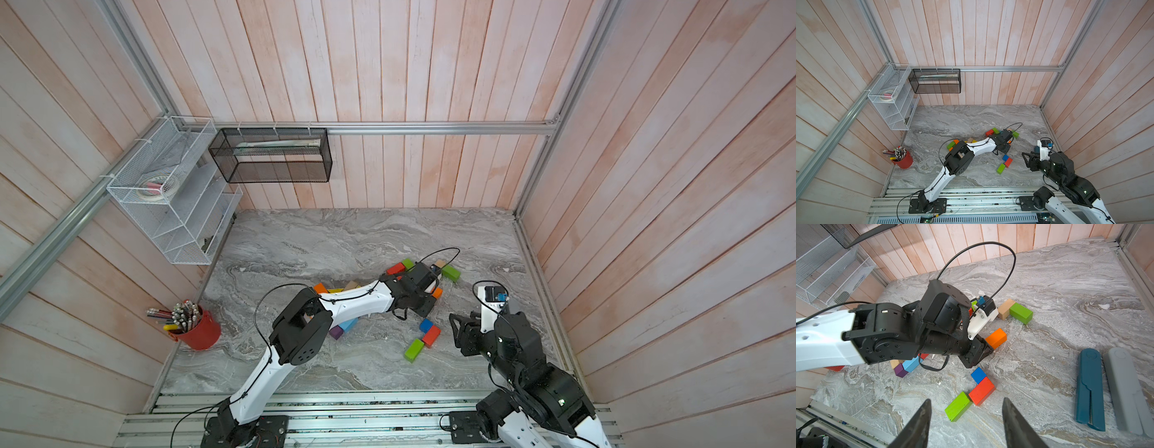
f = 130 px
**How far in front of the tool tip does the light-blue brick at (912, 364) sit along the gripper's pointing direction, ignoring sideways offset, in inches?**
10.3 inches.

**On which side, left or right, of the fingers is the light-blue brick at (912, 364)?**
Left.

